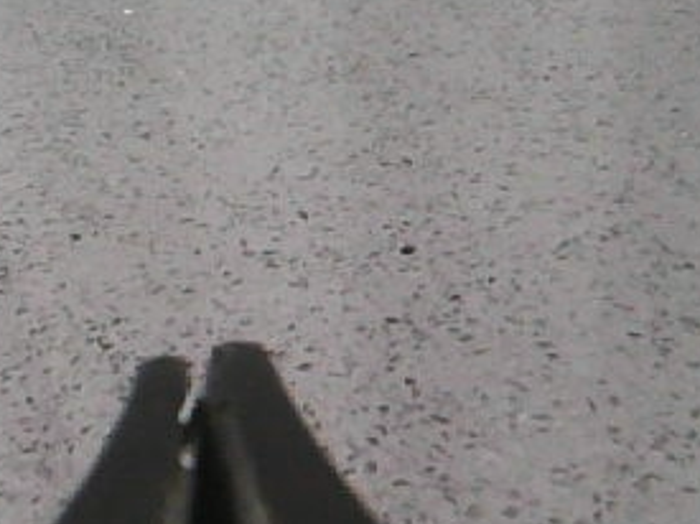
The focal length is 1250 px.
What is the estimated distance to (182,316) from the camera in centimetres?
25.8

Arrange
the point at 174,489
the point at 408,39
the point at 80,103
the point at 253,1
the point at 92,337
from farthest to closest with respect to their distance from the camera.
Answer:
the point at 253,1 > the point at 408,39 > the point at 80,103 > the point at 92,337 > the point at 174,489

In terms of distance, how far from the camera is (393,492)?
0.22 m

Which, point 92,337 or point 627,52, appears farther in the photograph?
point 627,52

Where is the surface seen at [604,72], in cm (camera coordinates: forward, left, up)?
(34.2, -6.7, 5.1)

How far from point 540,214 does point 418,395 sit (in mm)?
66

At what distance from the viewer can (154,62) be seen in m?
0.35

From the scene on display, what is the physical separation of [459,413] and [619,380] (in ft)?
0.10

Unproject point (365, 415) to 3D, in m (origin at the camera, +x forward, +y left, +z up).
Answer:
(0.234, -0.002, -0.027)

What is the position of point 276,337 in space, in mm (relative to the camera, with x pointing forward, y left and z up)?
(252, 15, -15)

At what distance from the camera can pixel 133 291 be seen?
0.871 feet

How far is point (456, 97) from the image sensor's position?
0.33m

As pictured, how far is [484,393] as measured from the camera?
239 mm

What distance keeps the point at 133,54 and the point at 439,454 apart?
180 millimetres

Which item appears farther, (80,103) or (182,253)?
(80,103)

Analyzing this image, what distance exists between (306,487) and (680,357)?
0.553 ft

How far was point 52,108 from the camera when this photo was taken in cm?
33.4

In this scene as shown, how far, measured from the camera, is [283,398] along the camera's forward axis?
4.04 inches

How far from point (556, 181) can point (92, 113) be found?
0.12 m

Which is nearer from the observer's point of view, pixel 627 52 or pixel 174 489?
pixel 174 489

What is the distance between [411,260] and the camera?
27.2 centimetres

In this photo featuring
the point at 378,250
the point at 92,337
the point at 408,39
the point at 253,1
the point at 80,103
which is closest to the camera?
the point at 92,337

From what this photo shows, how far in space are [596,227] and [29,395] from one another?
0.13m
